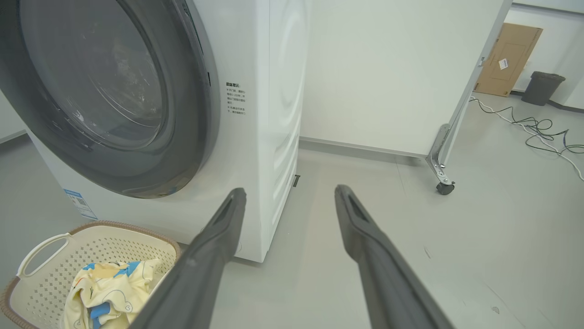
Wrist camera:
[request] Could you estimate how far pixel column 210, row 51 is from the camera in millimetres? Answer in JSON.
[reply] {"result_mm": 303}
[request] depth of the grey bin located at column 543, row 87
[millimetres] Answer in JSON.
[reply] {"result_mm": 2157}
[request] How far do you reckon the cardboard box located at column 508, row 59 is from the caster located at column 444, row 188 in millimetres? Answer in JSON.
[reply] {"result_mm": 2367}
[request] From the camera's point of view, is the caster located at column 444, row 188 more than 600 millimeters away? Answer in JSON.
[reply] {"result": true}
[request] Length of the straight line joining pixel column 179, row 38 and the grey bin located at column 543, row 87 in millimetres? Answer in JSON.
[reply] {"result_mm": 3327}
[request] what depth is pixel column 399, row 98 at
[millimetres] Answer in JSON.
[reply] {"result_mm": 887}
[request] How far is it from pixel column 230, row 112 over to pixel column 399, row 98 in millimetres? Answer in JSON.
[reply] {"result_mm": 769}
